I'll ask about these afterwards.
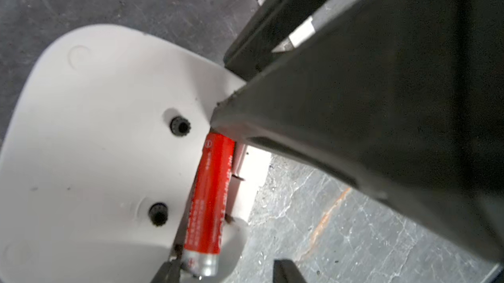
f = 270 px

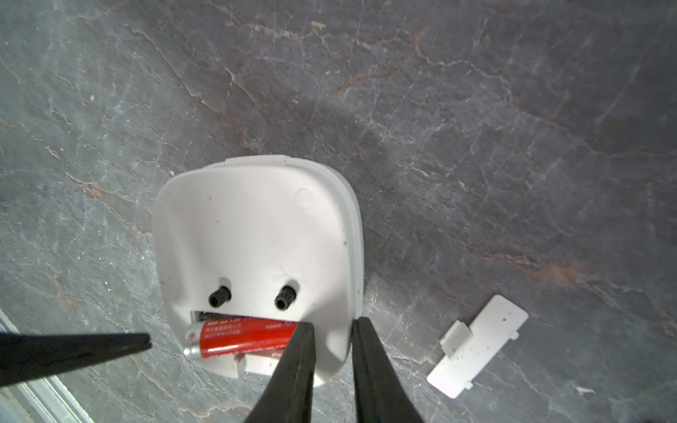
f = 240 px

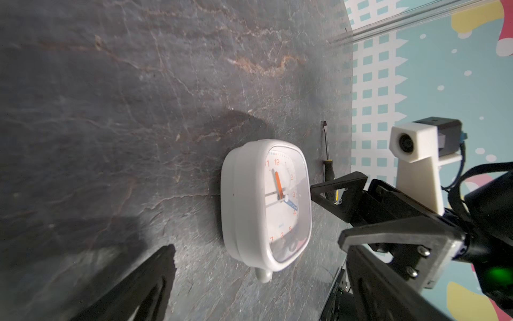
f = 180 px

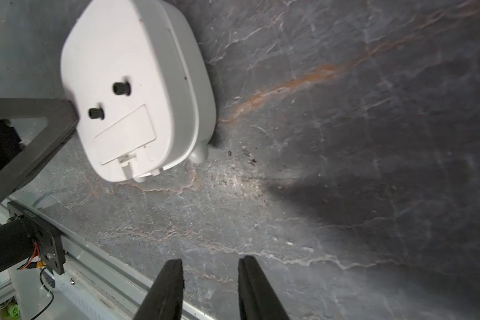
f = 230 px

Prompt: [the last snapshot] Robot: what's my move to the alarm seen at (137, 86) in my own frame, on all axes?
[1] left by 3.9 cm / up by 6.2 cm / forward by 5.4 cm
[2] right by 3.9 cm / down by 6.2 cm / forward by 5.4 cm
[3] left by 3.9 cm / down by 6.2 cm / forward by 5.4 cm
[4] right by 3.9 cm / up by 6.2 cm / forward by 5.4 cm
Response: [1] left by 3.9 cm / up by 6.2 cm / forward by 5.4 cm

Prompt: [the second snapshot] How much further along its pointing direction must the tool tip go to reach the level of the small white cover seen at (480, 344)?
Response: 1.5 cm

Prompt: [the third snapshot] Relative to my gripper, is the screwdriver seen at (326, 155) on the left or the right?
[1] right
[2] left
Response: [1] right

